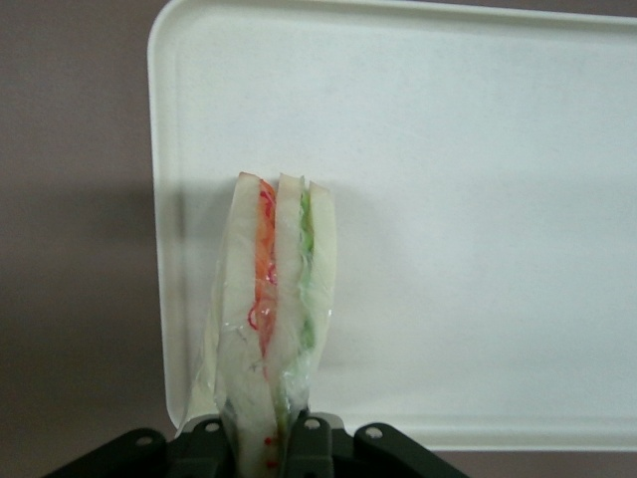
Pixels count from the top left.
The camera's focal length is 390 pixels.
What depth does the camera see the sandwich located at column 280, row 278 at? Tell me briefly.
0.147 meters or so.
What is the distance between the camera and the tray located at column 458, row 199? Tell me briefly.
I'd say 0.236 meters.
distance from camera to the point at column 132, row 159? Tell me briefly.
The point at column 132, row 159 sits about 0.221 meters away.
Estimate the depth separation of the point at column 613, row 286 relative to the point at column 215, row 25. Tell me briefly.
It's 0.048 meters farther away.
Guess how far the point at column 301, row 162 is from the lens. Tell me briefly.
I'd estimate 0.225 meters.
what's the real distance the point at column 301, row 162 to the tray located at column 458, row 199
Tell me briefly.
It comes to 0.098 meters.
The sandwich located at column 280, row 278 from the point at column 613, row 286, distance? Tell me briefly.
Estimated: 0.237 meters.
